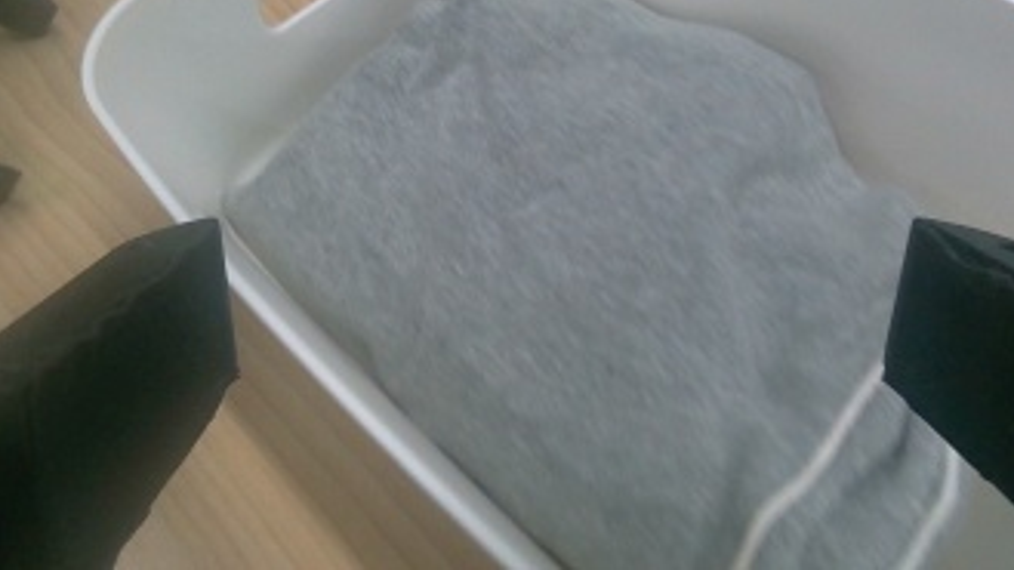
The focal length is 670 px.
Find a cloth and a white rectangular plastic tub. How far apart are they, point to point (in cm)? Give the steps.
Cloth: at (559, 211), depth ~ 20.7 cm
White rectangular plastic tub: at (990, 103), depth ~ 21.2 cm
Difference across the image ~ 14.2 cm
Depth difference = 21.2 - 20.7 = 0.5 cm
Total distance = sqrt(difference across the image**2 + depth difference**2) = sqrt(14.2**2 + 0.5**2) = 14.2 cm
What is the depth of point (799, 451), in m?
0.157
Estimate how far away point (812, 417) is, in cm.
16.3
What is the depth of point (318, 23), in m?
0.252
